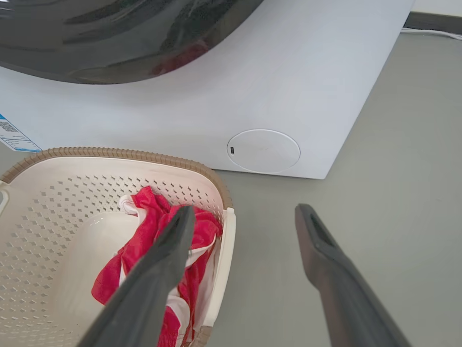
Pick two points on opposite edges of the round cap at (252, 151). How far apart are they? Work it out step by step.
True size ≈ 10.4 cm
Edges: (226, 151), (300, 151)
Size in pixels = 300 − 226 = 74 px
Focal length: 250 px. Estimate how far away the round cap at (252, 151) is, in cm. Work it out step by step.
Distance from the camera = focal length × true size / size in pixels = 250 × 10.4 / 74 = 35.1 cm
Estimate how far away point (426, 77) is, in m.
0.55
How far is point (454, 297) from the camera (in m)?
0.33
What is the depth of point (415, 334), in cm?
31.1
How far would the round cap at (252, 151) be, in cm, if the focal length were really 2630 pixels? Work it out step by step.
Distance from the camera = focal length × true size / size in pixels = 2630 × 10.4 / 74 = 369.6 cm
